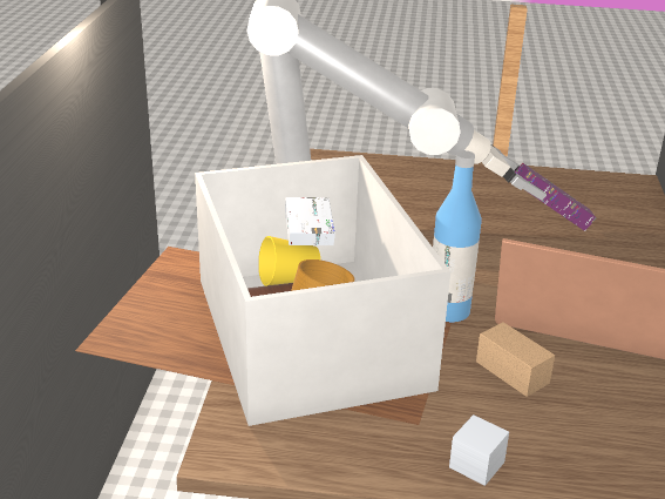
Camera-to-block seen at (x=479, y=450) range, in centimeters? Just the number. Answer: 125
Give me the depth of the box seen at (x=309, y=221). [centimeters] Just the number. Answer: 154
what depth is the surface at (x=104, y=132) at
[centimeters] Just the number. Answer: 192
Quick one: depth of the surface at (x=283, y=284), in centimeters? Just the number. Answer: 155
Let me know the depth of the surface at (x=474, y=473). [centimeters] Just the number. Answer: 128
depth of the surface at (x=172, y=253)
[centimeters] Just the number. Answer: 177
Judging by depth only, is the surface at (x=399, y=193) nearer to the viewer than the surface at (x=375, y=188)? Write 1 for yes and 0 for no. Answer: 0
